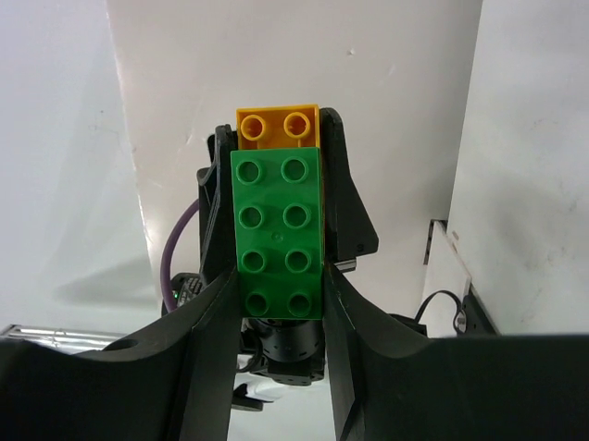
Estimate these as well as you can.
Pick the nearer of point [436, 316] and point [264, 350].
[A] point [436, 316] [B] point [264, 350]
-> [B] point [264, 350]
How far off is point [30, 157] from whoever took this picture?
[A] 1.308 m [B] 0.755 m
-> [B] 0.755 m
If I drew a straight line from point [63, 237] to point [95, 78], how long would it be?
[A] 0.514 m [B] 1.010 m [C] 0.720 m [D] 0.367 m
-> [D] 0.367 m
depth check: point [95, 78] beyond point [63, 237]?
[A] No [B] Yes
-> [A] No
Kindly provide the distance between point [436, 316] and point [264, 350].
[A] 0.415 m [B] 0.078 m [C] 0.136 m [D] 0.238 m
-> [A] 0.415 m
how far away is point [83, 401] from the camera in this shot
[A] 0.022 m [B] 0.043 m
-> [B] 0.043 m
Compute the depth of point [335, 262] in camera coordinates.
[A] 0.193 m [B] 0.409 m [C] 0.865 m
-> [A] 0.193 m
